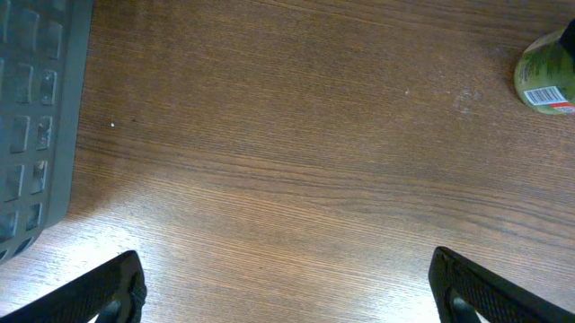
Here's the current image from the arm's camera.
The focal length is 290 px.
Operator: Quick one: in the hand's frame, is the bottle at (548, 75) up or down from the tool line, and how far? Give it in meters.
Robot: 0.037 m up.
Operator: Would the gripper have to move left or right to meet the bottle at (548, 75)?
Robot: Right.
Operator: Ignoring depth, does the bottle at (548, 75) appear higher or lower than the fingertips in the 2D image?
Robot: Higher.
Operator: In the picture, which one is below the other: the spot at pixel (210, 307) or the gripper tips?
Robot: The spot at pixel (210, 307).
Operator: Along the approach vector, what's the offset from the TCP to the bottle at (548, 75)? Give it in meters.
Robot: 0.145 m.
